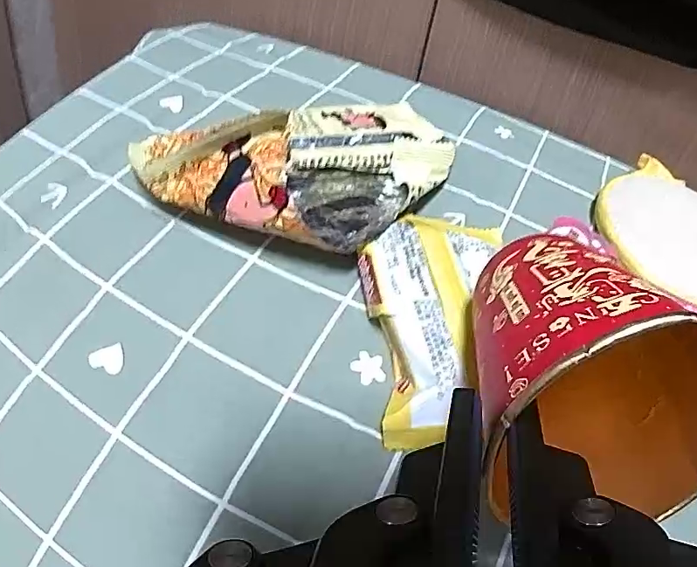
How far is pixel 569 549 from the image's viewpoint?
7.2cm

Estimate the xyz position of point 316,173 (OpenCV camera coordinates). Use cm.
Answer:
(-1.6, -5.2, 25.4)

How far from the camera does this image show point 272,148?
0.214 meters

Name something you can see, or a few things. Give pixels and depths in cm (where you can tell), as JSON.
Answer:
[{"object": "grey checked tablecloth", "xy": [51, 372], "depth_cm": 19.1}, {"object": "yellow wrapper", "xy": [417, 313], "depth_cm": 19.7}, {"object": "red paper cup", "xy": [574, 339]}, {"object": "round yellow-rimmed sponge", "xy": [671, 241], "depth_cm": 25.1}, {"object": "orange snack bag", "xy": [286, 182], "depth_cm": 21.4}]

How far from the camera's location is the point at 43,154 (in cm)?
26.9

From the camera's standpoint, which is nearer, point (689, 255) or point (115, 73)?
point (689, 255)

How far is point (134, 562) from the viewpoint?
5.94 inches

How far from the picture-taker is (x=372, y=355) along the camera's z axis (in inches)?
8.31

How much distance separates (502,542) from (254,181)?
0.540ft

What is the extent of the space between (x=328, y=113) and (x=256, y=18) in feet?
0.572

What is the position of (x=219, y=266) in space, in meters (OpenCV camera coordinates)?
(-0.057, -0.007, 0.233)

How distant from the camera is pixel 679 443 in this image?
133mm

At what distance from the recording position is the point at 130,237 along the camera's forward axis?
9.40 inches

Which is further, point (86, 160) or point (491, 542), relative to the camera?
point (86, 160)

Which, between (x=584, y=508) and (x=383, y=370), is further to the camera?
(x=383, y=370)

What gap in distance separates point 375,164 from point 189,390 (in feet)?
0.456

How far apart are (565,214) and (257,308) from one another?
0.177 metres

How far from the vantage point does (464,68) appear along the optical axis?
0.354 metres
